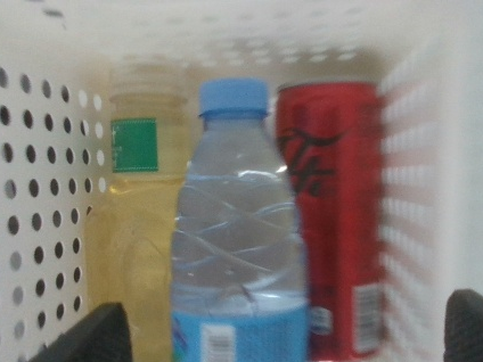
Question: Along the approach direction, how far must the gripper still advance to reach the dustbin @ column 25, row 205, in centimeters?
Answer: 11.9 centimeters

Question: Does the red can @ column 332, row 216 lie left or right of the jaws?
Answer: right

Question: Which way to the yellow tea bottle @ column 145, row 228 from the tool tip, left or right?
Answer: left

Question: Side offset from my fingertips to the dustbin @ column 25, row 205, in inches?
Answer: left by 4.6 inches

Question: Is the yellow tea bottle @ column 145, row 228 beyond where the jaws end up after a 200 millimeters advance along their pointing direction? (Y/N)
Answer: N

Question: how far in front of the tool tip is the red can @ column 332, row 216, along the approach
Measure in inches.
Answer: 5.3 inches

